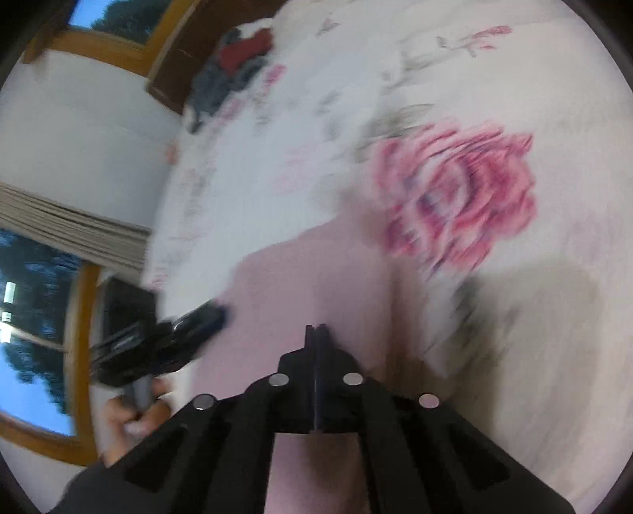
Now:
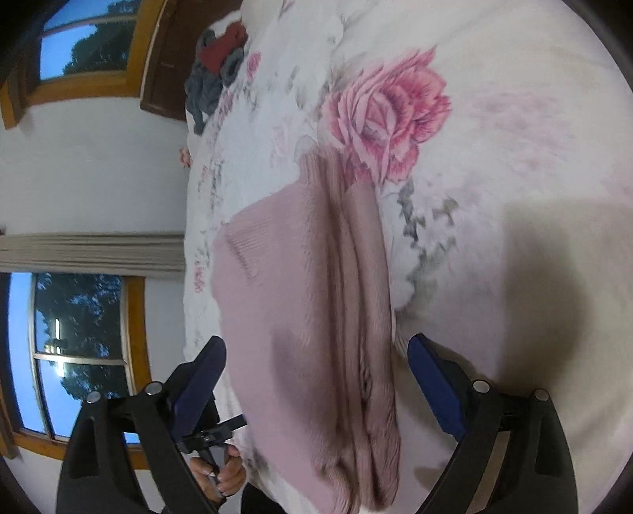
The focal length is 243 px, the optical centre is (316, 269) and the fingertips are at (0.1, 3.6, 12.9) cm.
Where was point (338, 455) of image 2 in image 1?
out of view
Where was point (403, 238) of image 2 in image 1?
[453, 337]
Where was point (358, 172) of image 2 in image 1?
[401, 242]
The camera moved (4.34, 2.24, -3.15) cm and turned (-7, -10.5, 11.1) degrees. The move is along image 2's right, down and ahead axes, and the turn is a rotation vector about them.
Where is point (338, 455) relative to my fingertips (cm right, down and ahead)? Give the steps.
In image 1: out of view, so can't triangulate
Depth by eye: about 12.4 cm
Right of the camera: about 1.4 cm
Down from the camera: about 12.2 cm
From the fingertips = (right, down, depth) - fingertips = (1.4, 12.2, 12.4) - (0.1, 3.6, 12.9) = (1.3, 8.6, -0.5) cm
Between the fingers? no
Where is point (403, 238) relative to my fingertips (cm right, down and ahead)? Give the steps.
In image 1: (453, 337)
Lens distortion: too large to triangulate
Depth by eye: about 12.2 cm
Right of the camera: about 4.6 cm
Down from the camera: about -1.6 cm
From the fingertips = (right, down, depth) - fingertips = (4.6, -1.6, 12.2) - (0.1, 3.6, 12.9) = (4.5, -5.2, -0.7) cm
Between the fingers? no
